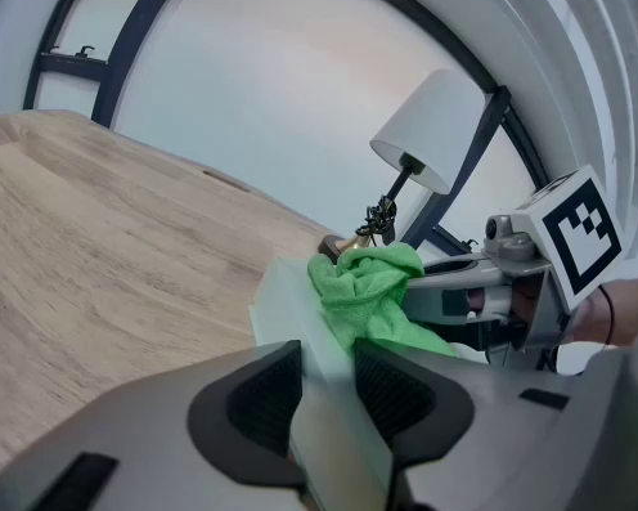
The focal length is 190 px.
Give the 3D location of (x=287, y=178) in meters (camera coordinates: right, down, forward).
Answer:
(-0.136, -0.331, 0.791)

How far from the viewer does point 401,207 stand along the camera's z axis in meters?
0.903

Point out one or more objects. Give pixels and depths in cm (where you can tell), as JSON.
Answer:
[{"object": "board", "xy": [278, 301], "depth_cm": 14.4}, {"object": "cloth", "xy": [369, 285]}]

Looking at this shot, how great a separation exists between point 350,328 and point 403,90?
97.8 centimetres

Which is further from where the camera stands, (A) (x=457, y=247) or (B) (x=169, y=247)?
(A) (x=457, y=247)

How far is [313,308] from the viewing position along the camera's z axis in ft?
0.448

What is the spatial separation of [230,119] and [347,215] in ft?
2.177

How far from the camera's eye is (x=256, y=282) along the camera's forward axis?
0.207m

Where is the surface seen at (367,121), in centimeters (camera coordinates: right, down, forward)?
(20.0, -56.3, 70.0)

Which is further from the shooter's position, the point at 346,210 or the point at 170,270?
the point at 346,210

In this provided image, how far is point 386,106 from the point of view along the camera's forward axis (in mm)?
671

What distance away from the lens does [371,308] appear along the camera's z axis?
121 mm

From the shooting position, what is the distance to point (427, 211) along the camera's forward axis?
2.822ft

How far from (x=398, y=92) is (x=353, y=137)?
0.965 feet

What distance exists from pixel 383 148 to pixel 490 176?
1.037 m

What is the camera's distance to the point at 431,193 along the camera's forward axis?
872 mm

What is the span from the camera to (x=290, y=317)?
0.133 meters
